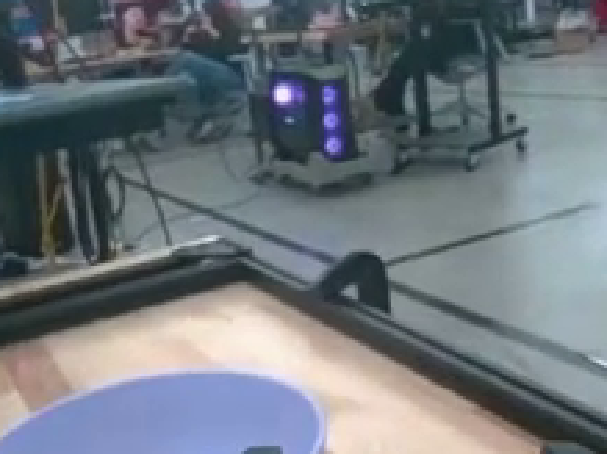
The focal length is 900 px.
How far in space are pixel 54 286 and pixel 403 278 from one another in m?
2.730

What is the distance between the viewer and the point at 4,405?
2.016 ft

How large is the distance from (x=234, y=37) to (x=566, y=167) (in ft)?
6.504

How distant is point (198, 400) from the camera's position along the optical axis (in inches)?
16.97

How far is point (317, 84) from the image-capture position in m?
4.875

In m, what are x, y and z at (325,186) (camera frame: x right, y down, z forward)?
(0.124, -0.209, 4.988)

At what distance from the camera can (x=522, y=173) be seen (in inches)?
187.20

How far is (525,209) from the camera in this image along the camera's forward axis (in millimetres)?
4121

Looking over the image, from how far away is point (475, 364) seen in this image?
21.72 inches

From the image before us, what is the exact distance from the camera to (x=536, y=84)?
6361mm

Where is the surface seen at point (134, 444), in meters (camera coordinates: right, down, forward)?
(-0.081, 0.105, 0.426)

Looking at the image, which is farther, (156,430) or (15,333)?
(15,333)

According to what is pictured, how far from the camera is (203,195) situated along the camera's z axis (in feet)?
16.658

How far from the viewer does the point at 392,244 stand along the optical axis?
12.538ft

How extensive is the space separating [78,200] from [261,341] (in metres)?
1.157

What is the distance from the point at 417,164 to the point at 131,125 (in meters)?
3.910

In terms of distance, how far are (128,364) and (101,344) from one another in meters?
0.057

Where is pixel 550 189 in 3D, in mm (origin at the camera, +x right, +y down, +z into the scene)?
(1198, -174, 4378)

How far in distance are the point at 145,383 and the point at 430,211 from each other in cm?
390.4
